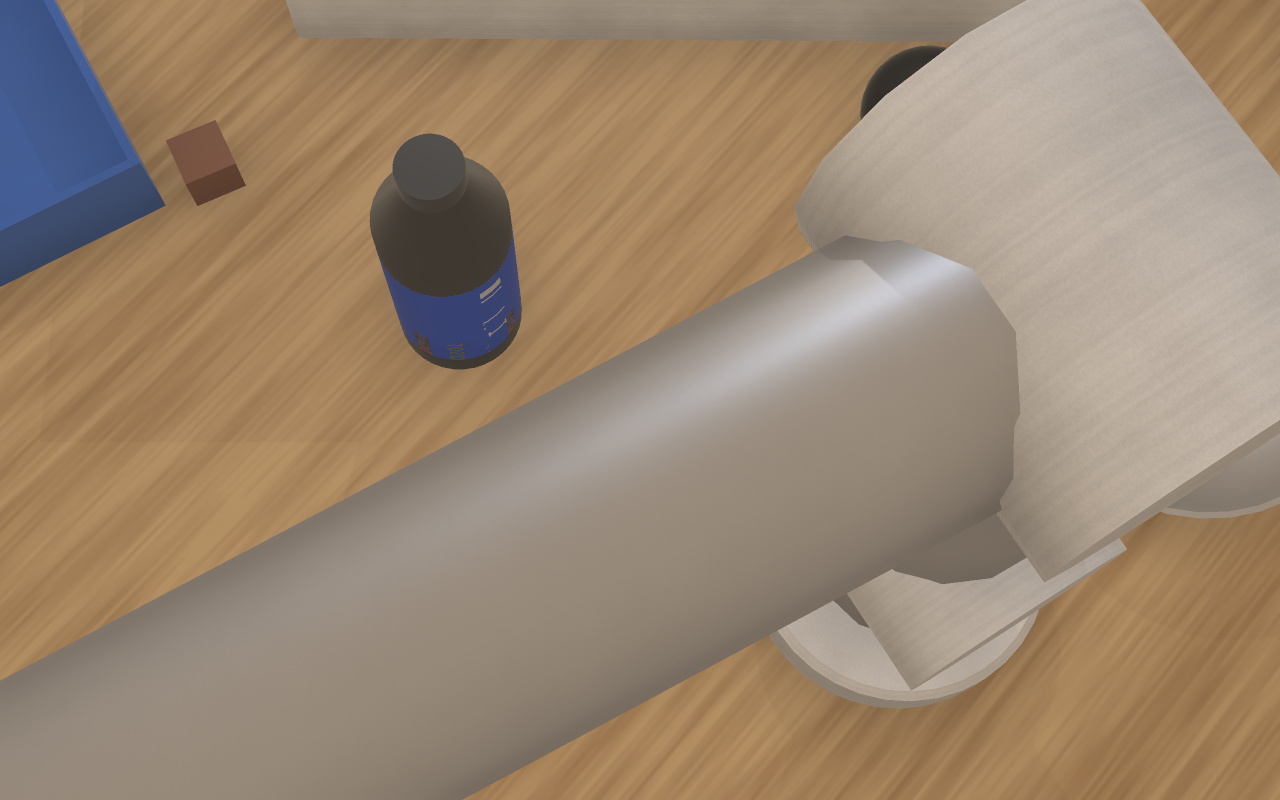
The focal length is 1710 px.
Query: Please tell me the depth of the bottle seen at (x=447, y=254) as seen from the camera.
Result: ~73.3 cm.
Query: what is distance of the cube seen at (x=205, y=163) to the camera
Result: ~85.9 cm.
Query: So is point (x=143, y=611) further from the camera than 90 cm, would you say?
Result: No.
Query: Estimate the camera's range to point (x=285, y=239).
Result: ~87.7 cm.
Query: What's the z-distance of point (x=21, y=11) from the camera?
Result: ~90.9 cm.
